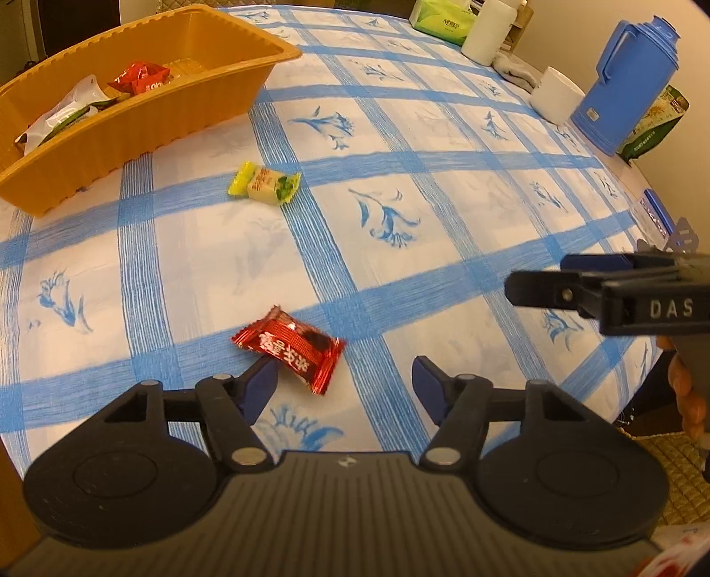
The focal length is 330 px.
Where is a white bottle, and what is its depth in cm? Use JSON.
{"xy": [496, 17], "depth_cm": 41.6}
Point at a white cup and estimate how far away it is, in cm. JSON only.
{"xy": [555, 96], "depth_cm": 40.7}
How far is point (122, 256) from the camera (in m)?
0.173
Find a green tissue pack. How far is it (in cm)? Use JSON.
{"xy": [439, 18], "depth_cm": 49.5}
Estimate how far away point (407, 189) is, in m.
0.256
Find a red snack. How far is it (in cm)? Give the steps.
Position in the image: (292, 341)
Edge pixels: (249, 325), (333, 369)
Span in the image = sqrt((333 - 249)**2 + (369 - 325)**2) = 95 px
True span ~ 5.0 cm
Depth = focal length * true span / span in the image = 330 * 5.0 / 95 = 17.4 cm
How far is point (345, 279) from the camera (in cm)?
20.3
